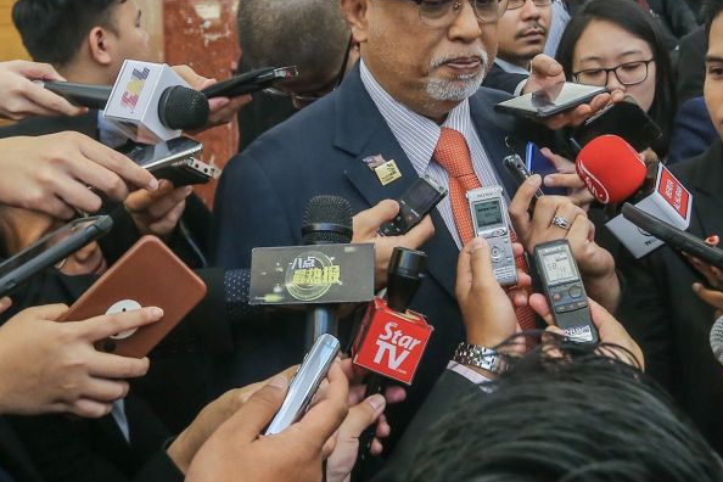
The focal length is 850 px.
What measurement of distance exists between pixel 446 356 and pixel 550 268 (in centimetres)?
36

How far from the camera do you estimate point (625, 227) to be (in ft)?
4.45

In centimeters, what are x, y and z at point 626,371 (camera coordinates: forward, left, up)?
(68, -22, -11)

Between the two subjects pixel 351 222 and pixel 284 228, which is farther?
pixel 284 228

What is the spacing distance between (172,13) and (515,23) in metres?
1.13

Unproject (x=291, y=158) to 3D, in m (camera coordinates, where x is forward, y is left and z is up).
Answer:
(1.48, 0.12, 0.14)

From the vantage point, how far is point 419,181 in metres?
1.26

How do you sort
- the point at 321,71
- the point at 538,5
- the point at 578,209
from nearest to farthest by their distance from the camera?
the point at 578,209, the point at 321,71, the point at 538,5

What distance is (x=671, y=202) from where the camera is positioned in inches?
49.7

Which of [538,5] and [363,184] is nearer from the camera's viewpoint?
[363,184]

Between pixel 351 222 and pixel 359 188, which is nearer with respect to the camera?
pixel 351 222

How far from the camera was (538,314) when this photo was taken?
1.25 m

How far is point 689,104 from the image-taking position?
2.05 meters

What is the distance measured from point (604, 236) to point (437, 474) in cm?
114

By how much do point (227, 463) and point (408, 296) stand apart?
37cm

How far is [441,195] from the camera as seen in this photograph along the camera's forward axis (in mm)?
1245

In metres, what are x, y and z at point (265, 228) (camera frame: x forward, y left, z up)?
(1.43, 0.16, 0.02)

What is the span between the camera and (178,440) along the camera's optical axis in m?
1.08

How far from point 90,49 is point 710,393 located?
1.77 m

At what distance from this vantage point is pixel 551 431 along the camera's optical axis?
0.57 metres

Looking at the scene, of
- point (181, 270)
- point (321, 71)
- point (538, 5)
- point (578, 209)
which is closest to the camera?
point (181, 270)

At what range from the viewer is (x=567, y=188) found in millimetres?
1457

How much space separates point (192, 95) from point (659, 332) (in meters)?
0.88
